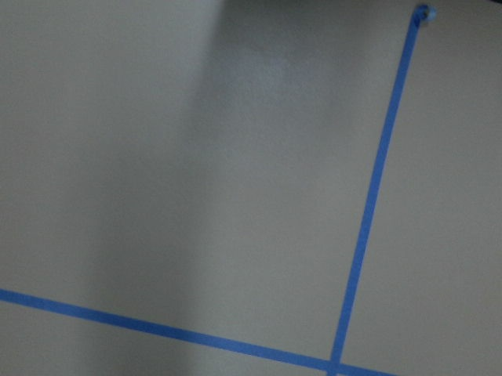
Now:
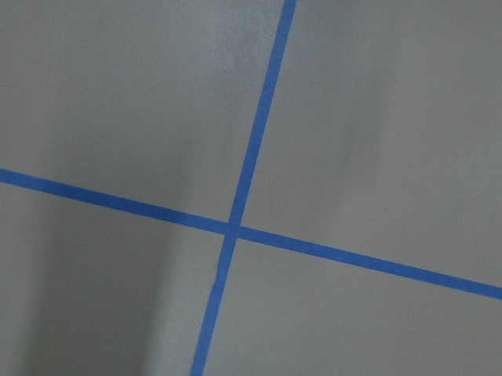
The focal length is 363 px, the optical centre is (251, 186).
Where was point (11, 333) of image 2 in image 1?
out of view
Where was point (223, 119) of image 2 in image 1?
[325, 272]
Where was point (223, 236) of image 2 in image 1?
[324, 372]
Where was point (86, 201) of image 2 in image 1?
[213, 347]
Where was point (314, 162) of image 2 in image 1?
[402, 307]
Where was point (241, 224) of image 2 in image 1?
[341, 361]
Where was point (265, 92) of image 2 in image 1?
[359, 248]
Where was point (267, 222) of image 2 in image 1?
[363, 361]
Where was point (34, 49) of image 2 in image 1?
[170, 219]
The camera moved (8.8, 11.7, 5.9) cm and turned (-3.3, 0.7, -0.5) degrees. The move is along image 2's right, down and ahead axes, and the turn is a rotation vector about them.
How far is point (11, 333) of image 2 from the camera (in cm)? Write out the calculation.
In image 1: out of view, so can't triangulate
Estimated depth ≈ 27.6 cm
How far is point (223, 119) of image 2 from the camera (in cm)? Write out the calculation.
In image 1: (325, 272)
Lens distortion: small
With the camera's turn undone = (325, 272) rotated by (3.3, -0.7, 0.5) degrees = (319, 251)
Parallax in y = 251 − 119 = 132 px
Pixels from centre = 251 − 186 = 65 px
Depth = (focal length × move down − pixels from centre × move ahead) / parallax = (363 × 11.7 − 65 × 5.9) / 132 = (4247.1 − 383.5) / 132 = 3863.6 / 132 = 29.3 cm
